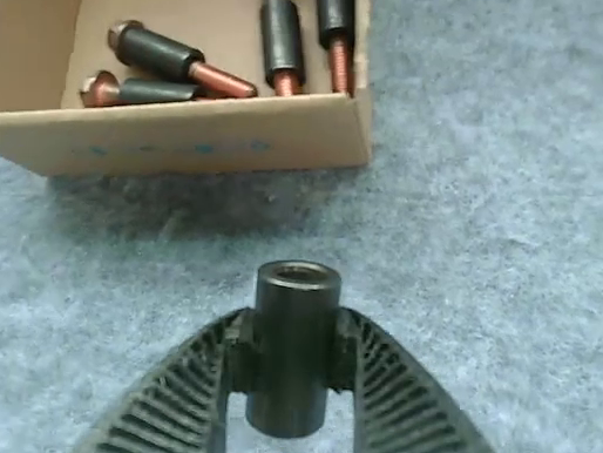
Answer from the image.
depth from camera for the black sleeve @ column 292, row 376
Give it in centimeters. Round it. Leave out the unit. 11
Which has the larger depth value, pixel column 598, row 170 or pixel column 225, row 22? pixel column 225, row 22
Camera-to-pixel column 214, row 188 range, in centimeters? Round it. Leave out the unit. 23
